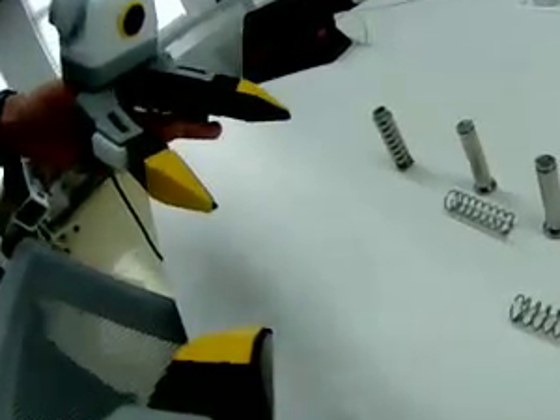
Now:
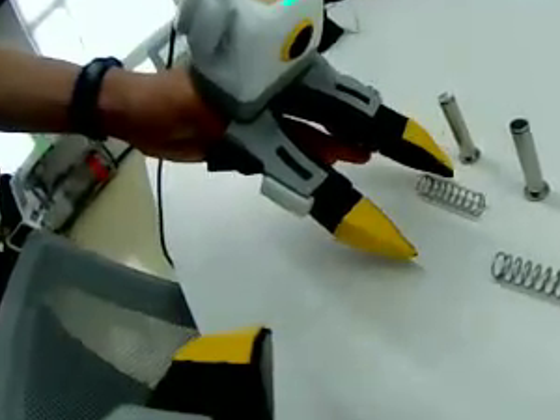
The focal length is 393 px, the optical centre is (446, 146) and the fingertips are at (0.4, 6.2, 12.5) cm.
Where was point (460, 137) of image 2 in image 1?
[476, 167]
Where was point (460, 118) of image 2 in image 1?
[478, 148]
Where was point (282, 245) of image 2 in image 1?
[288, 261]
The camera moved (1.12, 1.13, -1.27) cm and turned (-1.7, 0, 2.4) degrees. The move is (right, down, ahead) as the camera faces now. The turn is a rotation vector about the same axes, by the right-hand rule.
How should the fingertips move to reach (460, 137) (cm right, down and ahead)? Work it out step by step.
In image 1: (476, 167)
Lens distortion: small
Corrected for the turn = (476, 167) rotated by (1.7, 0, -2.4) degrees = (477, 154)
Parallax in x = 477 − 460 = 17 px
Pixels from centre = 477 − 446 = 31 px
Depth = (focal length × move right − pixels from centre × move ahead) / parallax = (393 × 1.12 − 31 × (-1.27)) / 17 = (440.16 − (-39.37)) / 17 = 479.53 / 17 = 28.2 cm
Right of the camera = (x − centre x) × depth / focal length = (460 − 446) × 28.2 / 393 = 1.0 cm
Down from the camera = (y − centre y) × depth / focal length = (137 − 146) × 28.2 / 393 = -0.6 cm
From the fingertips = (right, down, depth) − fingertips = (1.0, -0.6, 28.2) − (0.4, 6.2, 12.5) = (0.6, -6.8, 15.7) cm
Between the fingers? no
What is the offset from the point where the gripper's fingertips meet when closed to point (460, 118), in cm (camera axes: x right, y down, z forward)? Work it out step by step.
In image 1: (478, 148)
Lens distortion: small
Corrected for the turn = (478, 148) rotated by (1.7, 0, -2.4) degrees = (478, 135)
Parallax in x = 478 − 460 = 18 px
Pixels from centre = 478 − 446 = 32 px
Depth = (focal length × move right − pixels from centre × move ahead) / parallax = (393 × 1.12 − 32 × (-1.27)) / 18 = (440.16 − (-40.64)) / 18 = 480.8 / 18 = 26.7 cm
Right of the camera = (x − centre x) × depth / focal length = (460 − 446) × 26.7 / 393 = 1.0 cm
Down from the camera = (y − centre y) × depth / focal length = (118 − 146) × 26.7 / 393 = -1.9 cm
From the fingertips = (right, down, depth) − fingertips = (1.0, -1.9, 26.7) − (0.4, 6.2, 12.5) = (0.6, -8.1, 14.2) cm
Between the fingers? no
